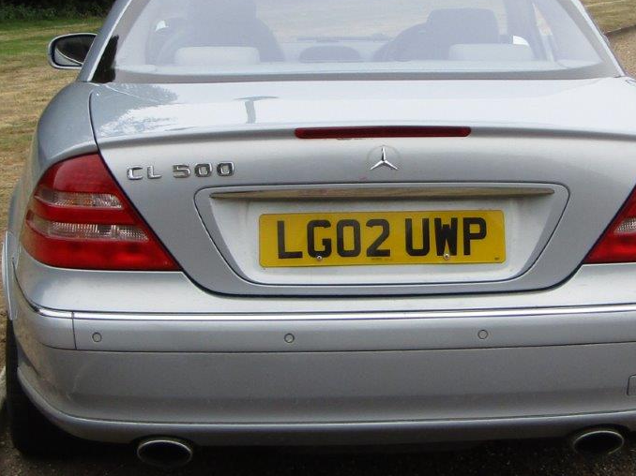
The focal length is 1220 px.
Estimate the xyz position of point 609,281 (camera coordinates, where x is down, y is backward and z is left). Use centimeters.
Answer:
(10, -282, -67)

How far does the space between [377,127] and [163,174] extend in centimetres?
50

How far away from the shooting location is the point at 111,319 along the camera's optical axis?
2.76 m

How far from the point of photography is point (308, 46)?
3.61 m

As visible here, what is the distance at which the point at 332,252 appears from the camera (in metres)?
2.78

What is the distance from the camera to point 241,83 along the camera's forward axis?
125 inches

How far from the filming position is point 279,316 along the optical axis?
8.98ft

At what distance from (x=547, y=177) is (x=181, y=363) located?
929mm

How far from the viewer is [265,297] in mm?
2775

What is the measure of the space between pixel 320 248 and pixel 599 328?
660mm

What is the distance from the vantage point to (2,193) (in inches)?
301

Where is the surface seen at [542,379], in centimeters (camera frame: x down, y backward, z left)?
(32, -276, -51)

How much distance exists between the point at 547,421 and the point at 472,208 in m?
0.53

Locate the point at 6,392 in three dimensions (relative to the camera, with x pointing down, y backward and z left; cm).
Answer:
(46, -368, 93)

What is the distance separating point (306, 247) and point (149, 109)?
22.3 inches

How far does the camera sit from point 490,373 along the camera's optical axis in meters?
2.75

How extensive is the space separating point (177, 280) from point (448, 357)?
638 mm

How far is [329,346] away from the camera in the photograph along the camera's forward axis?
2720 millimetres
